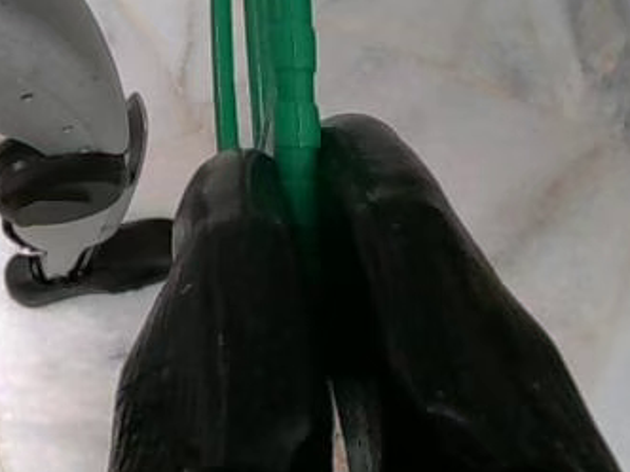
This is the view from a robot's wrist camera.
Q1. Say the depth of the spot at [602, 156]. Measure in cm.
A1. 86.7 cm

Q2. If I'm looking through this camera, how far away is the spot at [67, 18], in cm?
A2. 32.6 cm

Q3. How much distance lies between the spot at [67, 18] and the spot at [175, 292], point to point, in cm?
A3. 29.2 cm

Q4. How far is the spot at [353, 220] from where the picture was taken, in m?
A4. 0.072 m

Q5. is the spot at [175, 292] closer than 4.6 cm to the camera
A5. no

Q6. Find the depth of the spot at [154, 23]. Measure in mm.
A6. 857 mm

